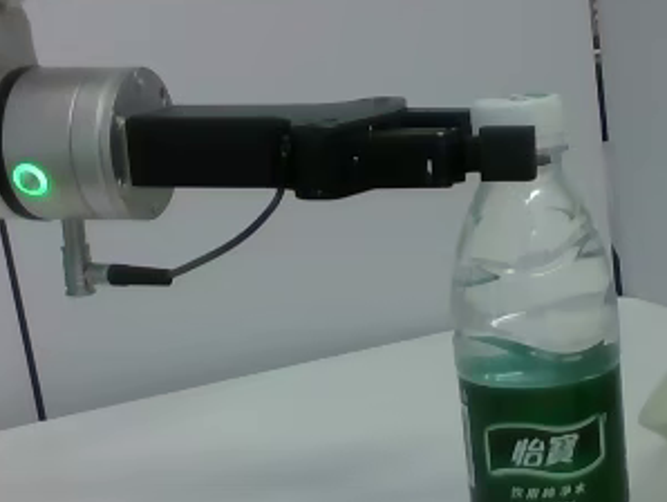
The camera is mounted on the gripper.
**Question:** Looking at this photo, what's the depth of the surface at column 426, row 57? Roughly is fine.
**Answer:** 90 centimetres

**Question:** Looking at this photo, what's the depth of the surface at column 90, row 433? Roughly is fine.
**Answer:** 79 centimetres

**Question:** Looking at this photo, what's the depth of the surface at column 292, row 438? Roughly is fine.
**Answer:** 73 centimetres

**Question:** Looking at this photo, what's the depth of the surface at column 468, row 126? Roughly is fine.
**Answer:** 47 centimetres

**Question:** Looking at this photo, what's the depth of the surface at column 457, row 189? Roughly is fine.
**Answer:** 92 centimetres

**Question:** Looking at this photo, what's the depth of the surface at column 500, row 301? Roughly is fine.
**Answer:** 47 centimetres

